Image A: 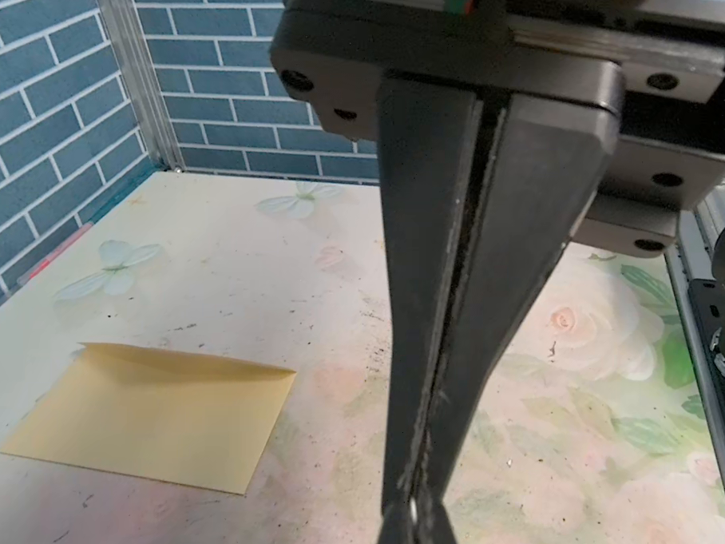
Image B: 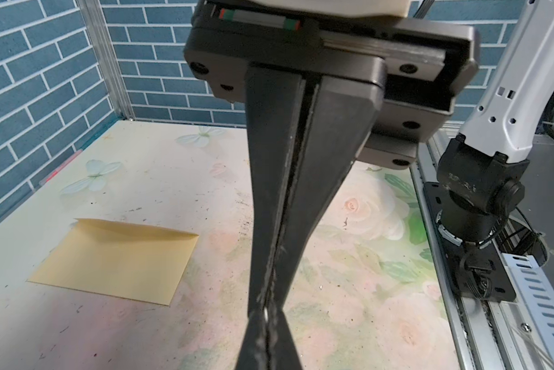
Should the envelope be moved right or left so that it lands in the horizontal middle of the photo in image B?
right
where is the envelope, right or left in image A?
left
